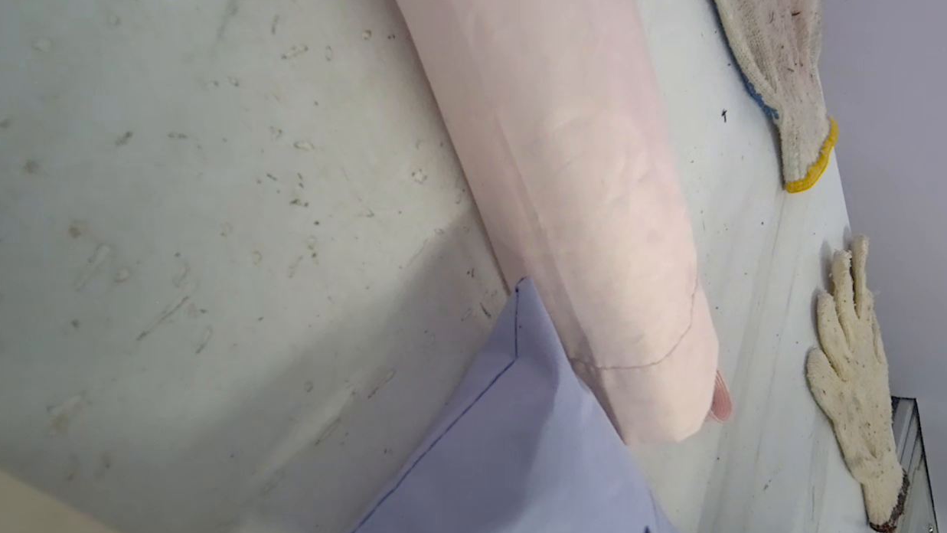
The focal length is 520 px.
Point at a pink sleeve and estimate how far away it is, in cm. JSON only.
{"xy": [539, 129], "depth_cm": 11.3}
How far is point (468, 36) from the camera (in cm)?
10.7
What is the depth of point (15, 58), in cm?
8.4
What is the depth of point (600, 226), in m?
0.122
